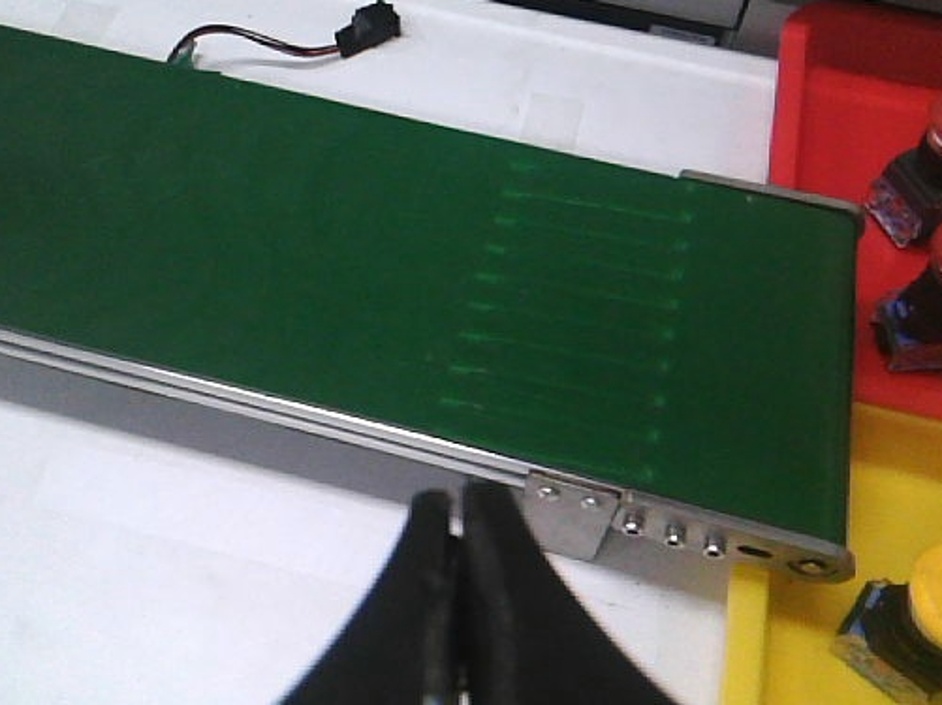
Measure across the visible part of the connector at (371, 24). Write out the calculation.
True size ≈ 3.9 cm
Edges: (337, 42), (395, 13)
Size in pixels = √((395 − 337)² + (42 − 13)²) = 65 px
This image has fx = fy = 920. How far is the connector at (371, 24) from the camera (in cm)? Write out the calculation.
Distance from the camera = focal length × true size ÷ size in pixels = 920 × 3.9 ÷ 65 = 55.2 cm
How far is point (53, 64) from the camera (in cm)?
42.5
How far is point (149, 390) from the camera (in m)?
0.35
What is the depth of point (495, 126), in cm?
51.2
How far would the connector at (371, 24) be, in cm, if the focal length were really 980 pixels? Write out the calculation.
Distance from the camera = focal length × true size ÷ size in pixels = 980 × 3.9 ÷ 65 = 58.8 cm
